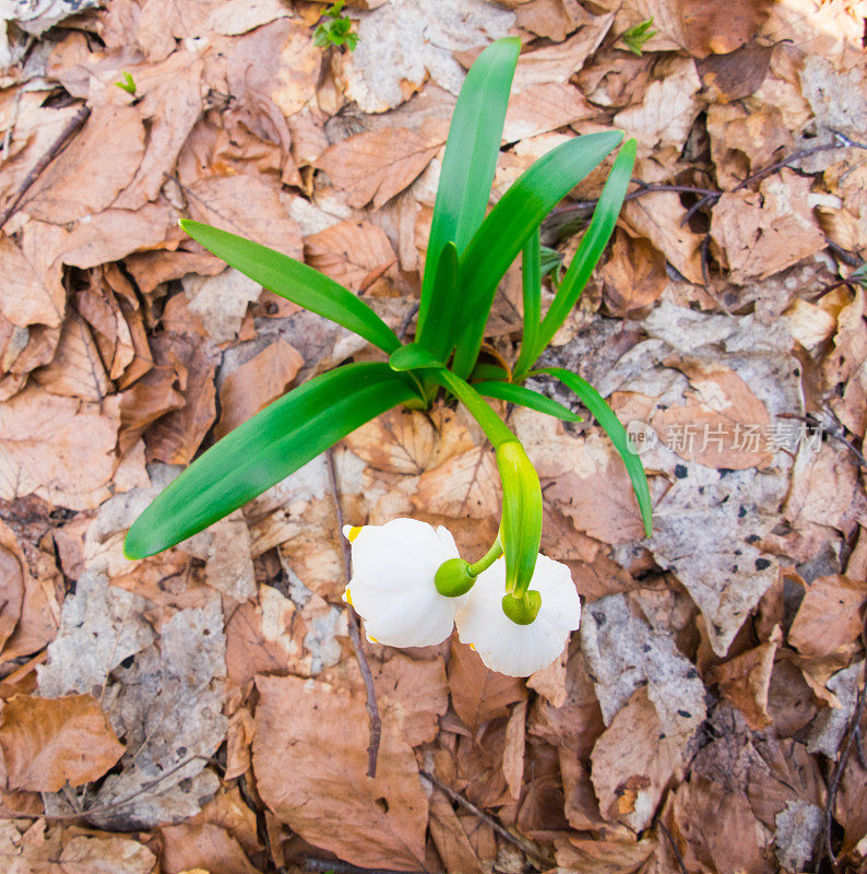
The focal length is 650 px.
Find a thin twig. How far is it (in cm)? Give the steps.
Position in the image: (358, 633)
Opposite edges: (329, 449), (375, 774)
Span in the image = √((375 − 329)² + (774 − 449)²) = 328 px
Actual span ≈ 8.7 cm
Distance = focal length × actual span ÷ span in the image = 650 × 8.7 ÷ 328 = 17.2 cm
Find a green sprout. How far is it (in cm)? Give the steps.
Position in the image: (435, 339)
Opposite edges: (142, 557), (622, 133)
Span in the image = √((622 − 142)² + (557 − 133)²) = 640 px
Actual span ≈ 14.4 cm
Distance = focal length × actual span ÷ span in the image = 650 × 14.4 ÷ 640 = 14.6 cm
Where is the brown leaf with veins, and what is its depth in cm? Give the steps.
Position in the image: (336, 775)
Opposite edges: (258, 678), (419, 866)
Span in the image = √((419 − 258)² + (866 − 678)²) = 248 px
Actual span ≈ 6.4 cm
Distance = focal length × actual span ÷ span in the image = 650 × 6.4 ÷ 248 = 16.8 cm
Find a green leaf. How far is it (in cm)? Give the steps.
Position in the image: (471, 156)
Opposite edges: (420, 331), (508, 36)
Span in the image = √((508 − 420)² + (331 − 36)²) = 308 px
Actual span ≈ 7.3 cm
Distance = focal length × actual span ÷ span in the image = 650 × 7.3 ÷ 308 = 15.4 cm
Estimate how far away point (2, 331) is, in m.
0.180
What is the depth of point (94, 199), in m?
0.186
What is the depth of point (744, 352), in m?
0.193
